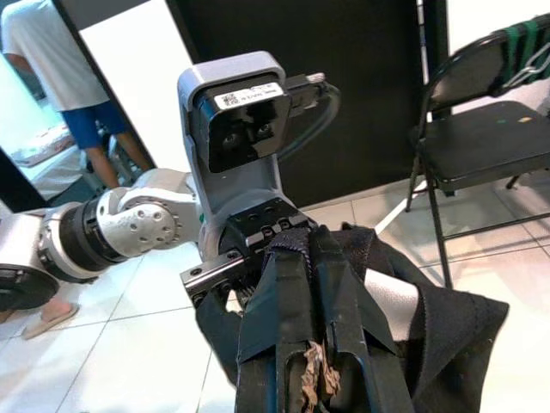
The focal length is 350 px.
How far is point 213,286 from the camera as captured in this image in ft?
0.534

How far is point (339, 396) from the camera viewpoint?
6.3 centimetres

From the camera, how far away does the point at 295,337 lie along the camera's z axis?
0.064 metres

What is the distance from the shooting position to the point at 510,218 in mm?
1153

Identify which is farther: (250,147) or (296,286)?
(250,147)

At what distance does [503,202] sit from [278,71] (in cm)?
133.1

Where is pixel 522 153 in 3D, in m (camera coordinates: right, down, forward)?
(0.619, -0.122, 0.868)

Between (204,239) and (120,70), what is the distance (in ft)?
3.523

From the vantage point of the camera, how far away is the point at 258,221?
181mm

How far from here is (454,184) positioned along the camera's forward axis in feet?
2.867

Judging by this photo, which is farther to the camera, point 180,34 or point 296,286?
point 180,34

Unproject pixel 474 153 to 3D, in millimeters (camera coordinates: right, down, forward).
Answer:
(520, -127, 904)

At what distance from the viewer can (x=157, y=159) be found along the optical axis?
1.268 metres

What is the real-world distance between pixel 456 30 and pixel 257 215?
44.50 inches

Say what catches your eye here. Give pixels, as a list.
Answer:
- person (51, 61)

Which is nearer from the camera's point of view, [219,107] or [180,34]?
[219,107]

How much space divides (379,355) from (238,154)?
0.128 meters

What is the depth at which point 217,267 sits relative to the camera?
0.541 feet
